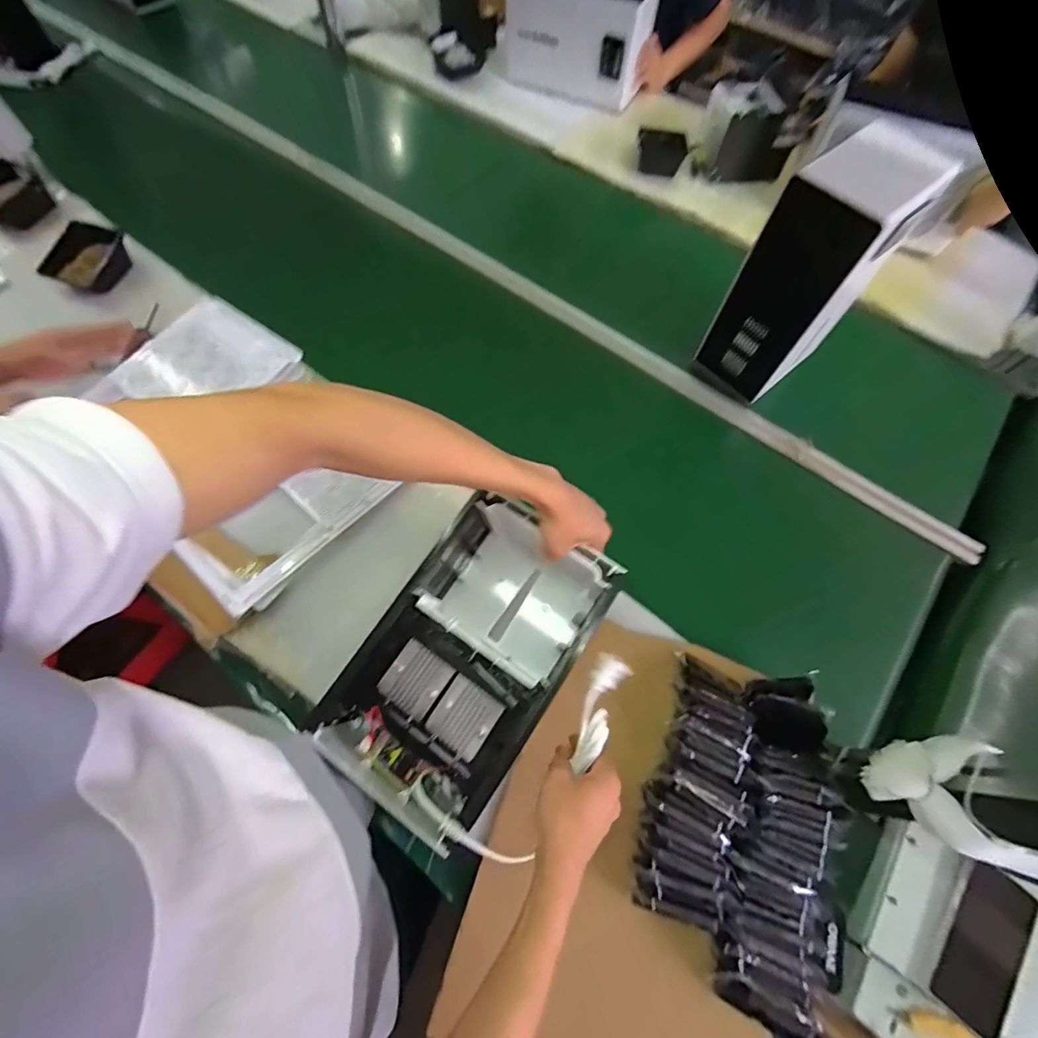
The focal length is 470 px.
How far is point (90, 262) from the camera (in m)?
0.933
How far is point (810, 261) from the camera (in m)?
0.692
